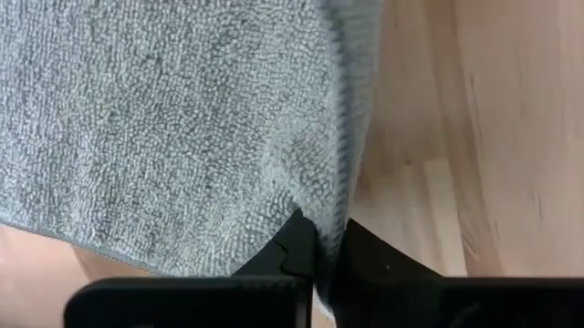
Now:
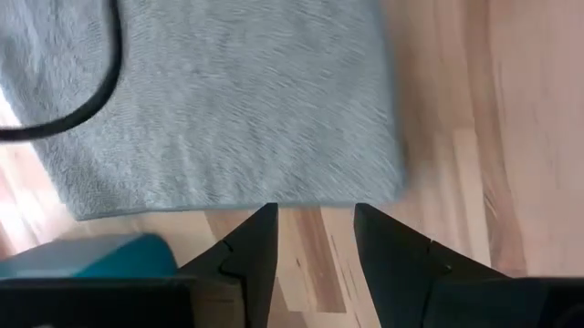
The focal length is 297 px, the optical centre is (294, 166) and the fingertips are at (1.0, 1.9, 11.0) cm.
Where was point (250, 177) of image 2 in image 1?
[175, 234]
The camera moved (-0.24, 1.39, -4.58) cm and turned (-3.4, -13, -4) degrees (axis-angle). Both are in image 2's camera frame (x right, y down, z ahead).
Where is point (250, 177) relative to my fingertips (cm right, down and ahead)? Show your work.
In image 1: (175, 234)
Lens distortion: small
With the camera's turn undone = (175, 234) rotated by (3.4, 13, 4) degrees = (245, 206)
Disparity in y = 206 − 177 = 29 px
Pixels from centre = 206 − 166 = 40 px
Depth = (focal length × move down − pixels from centre × move ahead) / disparity = (297 × 1.39 − 40 × (-4.58)) / 29 = (412.83 − (-183.2)) / 29 = 596.03 / 29 = 20.6 cm
Right of the camera = (x − centre x) × depth / focal length = (250 − 294) × 20.6 / 297 = -3.1 cm
Down from the camera = (y − centre y) × depth / focal length = (177 − 166) × 20.6 / 297 = 0.8 cm
From the fingertips = (right, down, depth) − fingertips = (-3.1, 0.8, 20.6) − (1.0, 1.9, 11.0) = (-4.1, -1.1, 9.6) cm
Between the fingers? no
